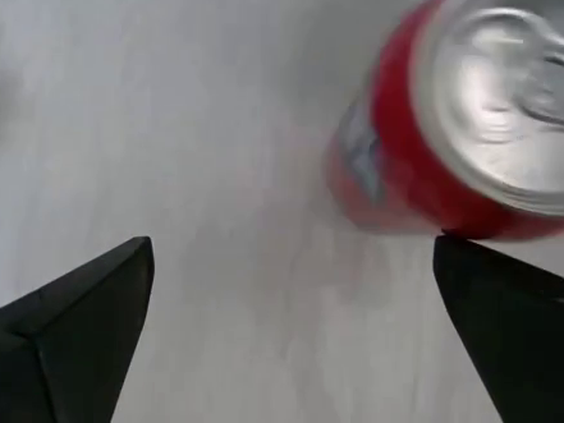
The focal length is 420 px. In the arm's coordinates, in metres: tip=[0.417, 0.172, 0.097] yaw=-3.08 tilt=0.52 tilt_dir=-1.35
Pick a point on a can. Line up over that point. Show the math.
Can: at (500, 137)
Going straight down, the gripper lands at: (295, 261)
Offset right in the picture: about 0.040 m
Offset up in the picture: about 0.024 m
Picture right, in the arm's axes = (cos(yaw), sin(yaw)) = (cos(-3.08), sin(-3.08)) = (-0.998, -0.062)
Picture up, in the arm's axes = (-sin(yaw), cos(yaw)) = (0.062, -0.998)
Move = offset right * picture right + offset up * picture up = 0.040 * (-0.998, -0.062) + 0.024 * (0.062, -0.998) = (-0.038, -0.026) m
New position = tip + move = (0.417, 0.172) + (-0.038, -0.026) = (0.379, 0.146) m
Distance to move = sqrt((-0.038)^2 + (-0.026)^2) = 0.046 m
Already lined up (within 0.02 m)? 0.046 >= 0.02, so no
